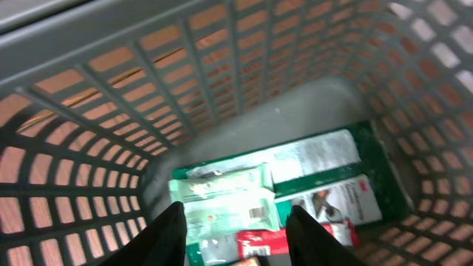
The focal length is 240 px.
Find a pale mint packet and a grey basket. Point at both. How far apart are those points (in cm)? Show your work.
Pale mint packet: at (227, 199), depth: about 30.0 cm
Grey basket: at (130, 73), depth: about 17.9 cm
Offset in the image plane: about 14.4 cm
Depth offset = 30.0 - 17.9 = 12.1 cm
Total distance = sqrt(offset in the image plane^2 + depth offset^2) = sqrt(14.4^2 + 12.1^2) = 18.8 cm
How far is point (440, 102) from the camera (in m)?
0.26
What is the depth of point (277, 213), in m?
0.32
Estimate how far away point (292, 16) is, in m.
0.21
